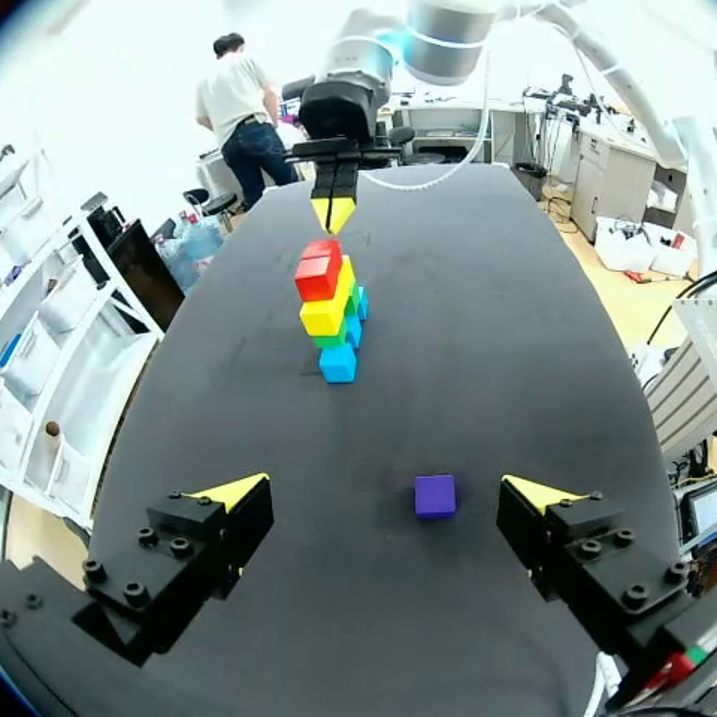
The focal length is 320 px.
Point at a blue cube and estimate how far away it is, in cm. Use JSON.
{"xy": [336, 362], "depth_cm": 31.7}
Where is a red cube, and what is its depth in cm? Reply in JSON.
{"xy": [317, 275], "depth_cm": 26.4}
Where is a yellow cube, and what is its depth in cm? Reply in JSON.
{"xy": [320, 317], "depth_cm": 28.1}
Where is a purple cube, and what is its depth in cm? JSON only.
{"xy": [433, 489], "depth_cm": 22.9}
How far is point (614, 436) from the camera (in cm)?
25.1
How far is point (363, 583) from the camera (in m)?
0.213
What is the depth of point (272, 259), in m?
0.520
